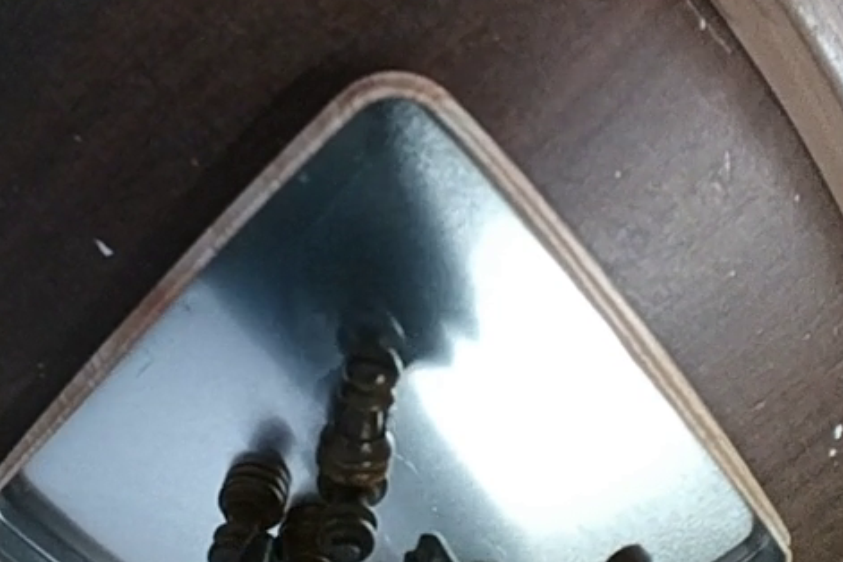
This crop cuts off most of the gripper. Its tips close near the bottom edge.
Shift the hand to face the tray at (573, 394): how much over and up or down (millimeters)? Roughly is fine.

Aligning the claw with the tray at (573, 394) in the gripper frame takes 49 millimeters to the right and 8 millimeters up.

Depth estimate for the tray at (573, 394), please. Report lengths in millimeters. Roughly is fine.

Measured from the camera, the tray at (573, 394) is 121 millimeters away.

